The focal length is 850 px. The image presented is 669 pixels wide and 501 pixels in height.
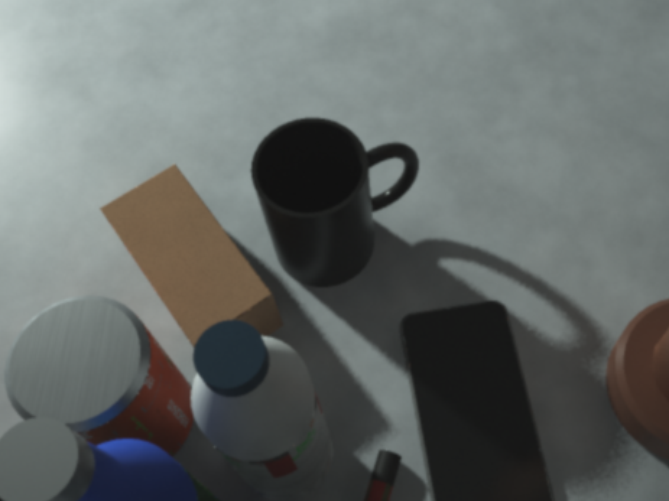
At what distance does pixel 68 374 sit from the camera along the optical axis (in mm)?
437

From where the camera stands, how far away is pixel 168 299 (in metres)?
0.515

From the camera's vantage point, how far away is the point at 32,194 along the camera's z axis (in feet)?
2.026

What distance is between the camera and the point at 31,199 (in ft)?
2.020

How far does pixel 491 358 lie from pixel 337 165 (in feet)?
0.518

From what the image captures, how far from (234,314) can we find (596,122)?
0.301m

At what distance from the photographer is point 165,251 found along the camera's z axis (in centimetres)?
53.0

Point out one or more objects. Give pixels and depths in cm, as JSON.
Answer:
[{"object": "box", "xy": [190, 257], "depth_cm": 52.6}, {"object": "mug", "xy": [318, 182], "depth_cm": 57.3}, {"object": "battery", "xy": [379, 491], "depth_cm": 49.2}]

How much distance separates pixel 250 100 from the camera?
64.0 cm

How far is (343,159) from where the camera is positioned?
0.537 metres

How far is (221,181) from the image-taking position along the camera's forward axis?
61.1cm

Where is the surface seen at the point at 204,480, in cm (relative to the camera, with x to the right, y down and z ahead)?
(-7.8, 13.8, 51.8)

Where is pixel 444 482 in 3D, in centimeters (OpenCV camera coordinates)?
(6.5, 13.7, 49.7)

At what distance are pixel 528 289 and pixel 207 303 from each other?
20.9 centimetres
